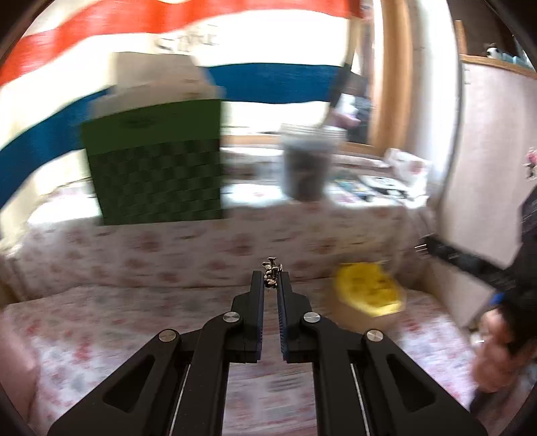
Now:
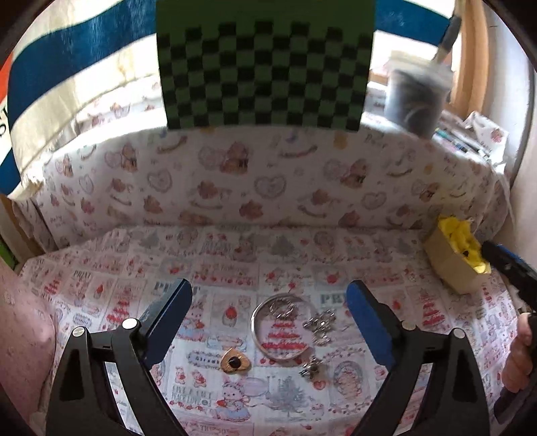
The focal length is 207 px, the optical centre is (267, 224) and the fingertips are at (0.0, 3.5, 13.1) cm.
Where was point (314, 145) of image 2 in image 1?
[201, 229]
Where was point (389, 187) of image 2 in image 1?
[279, 250]
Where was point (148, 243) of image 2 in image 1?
[101, 301]
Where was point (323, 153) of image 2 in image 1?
[208, 234]
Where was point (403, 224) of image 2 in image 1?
[305, 276]
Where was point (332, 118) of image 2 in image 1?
[203, 212]
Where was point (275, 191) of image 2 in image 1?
[181, 263]
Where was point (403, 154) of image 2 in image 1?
[284, 222]
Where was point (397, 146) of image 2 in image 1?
[277, 216]
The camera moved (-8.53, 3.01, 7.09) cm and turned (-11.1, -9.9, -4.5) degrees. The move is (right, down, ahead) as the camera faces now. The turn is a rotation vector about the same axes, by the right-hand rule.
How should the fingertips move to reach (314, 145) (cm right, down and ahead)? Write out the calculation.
Same point in image 1: (201, 229)
Lens distortion: too large to triangulate
Depth by eye: about 19.1 cm
Right of the camera: about 4.7 cm
Down from the camera: about -7.8 cm
From the fingertips = (right, down, depth) - fingertips = (4.7, -7.8, 19.1) - (0.0, 3.5, 13.1) = (4.7, -11.3, 6.0) cm
Between the fingers? no
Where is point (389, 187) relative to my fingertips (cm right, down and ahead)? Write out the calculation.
Same point in image 1: (279, 250)
Lens distortion: too large to triangulate
Depth by eye: about 22.3 cm
Right of the camera: about 15.3 cm
Down from the camera: about -4.5 cm
From the fingertips = (right, down, depth) - fingertips = (15.3, -4.5, 22.3) - (0.0, 3.5, 13.1) = (15.3, -8.0, 9.2) cm
Between the fingers? no
